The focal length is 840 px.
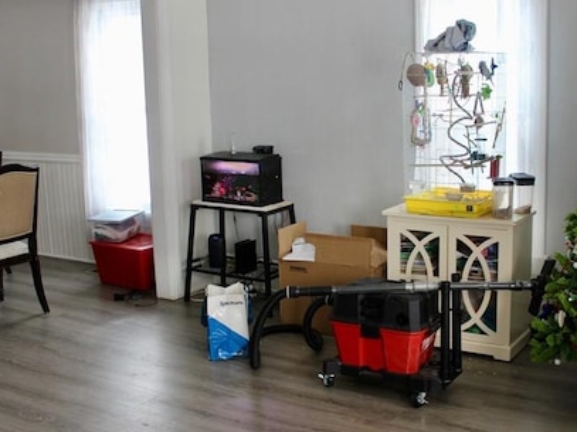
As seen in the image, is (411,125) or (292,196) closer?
(411,125)

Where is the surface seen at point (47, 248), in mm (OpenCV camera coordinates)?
(-1955, 263, 6896)

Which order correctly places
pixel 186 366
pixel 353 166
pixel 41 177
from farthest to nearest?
pixel 41 177 → pixel 353 166 → pixel 186 366

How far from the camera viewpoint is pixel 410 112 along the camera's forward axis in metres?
4.66

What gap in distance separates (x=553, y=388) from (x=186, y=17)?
127 inches

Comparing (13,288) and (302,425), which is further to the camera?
(13,288)

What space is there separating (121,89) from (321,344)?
2.65 meters

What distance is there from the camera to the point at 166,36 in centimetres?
528

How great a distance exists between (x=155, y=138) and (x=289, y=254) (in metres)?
1.26

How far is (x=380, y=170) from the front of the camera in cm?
503

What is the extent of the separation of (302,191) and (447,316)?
1850 millimetres

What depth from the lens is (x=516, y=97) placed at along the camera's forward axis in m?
4.40

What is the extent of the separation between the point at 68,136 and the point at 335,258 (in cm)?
286

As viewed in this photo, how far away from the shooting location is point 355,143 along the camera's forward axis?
16.7 ft

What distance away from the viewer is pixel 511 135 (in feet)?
14.7

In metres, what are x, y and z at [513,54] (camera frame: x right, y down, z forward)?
(1.20, -0.86, 4.39)

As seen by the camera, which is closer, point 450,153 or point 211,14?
point 450,153

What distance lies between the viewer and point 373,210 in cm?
511

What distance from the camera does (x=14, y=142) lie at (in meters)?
6.93

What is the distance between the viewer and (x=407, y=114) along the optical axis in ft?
15.4

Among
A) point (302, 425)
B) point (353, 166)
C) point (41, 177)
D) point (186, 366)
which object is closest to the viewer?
point (302, 425)

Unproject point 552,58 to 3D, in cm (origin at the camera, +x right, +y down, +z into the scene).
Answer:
(138, -83, 432)

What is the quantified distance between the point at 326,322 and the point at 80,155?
2.72 meters
